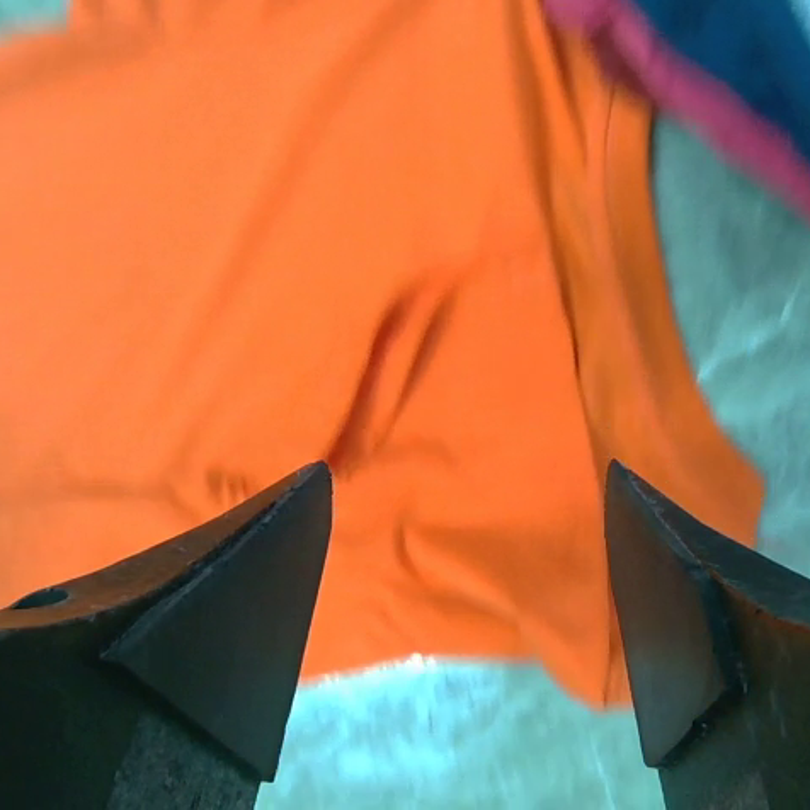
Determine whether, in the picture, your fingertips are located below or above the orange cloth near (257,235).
The fingertips appear below the orange cloth near (257,235) in the picture.
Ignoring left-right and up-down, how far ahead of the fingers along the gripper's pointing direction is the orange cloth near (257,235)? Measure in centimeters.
Around 16.8 centimeters forward.
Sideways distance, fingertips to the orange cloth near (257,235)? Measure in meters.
Close to 0.101 meters left.
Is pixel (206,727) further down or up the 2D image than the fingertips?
In the 2D image, pixel (206,727) appears further down.
